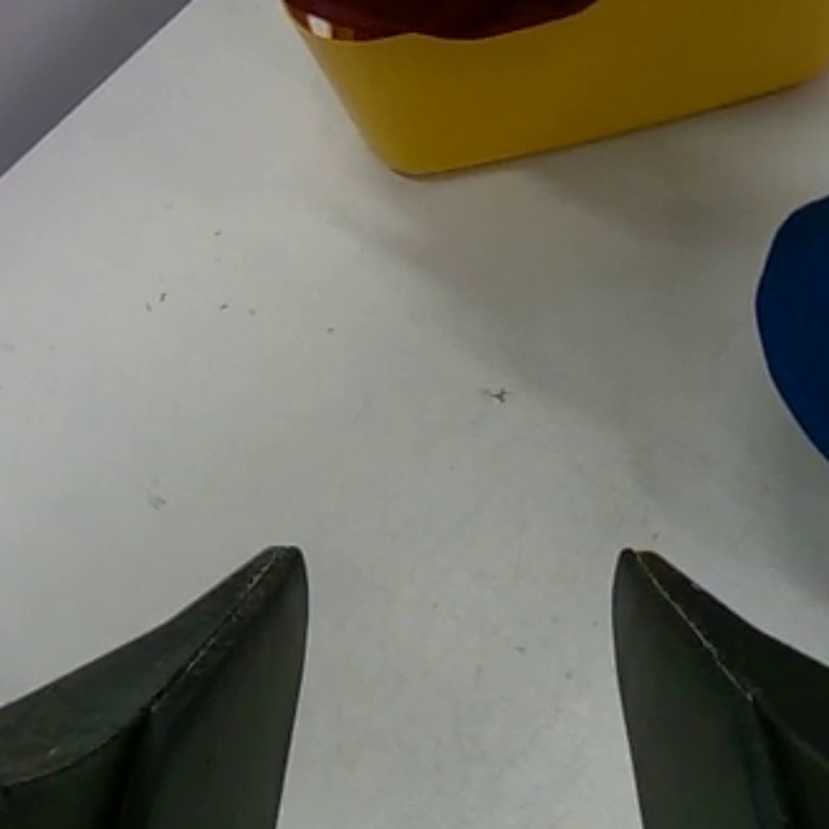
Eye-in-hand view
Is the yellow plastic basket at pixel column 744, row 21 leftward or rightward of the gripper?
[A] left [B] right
B
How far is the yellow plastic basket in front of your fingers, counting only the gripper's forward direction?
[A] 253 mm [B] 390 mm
B
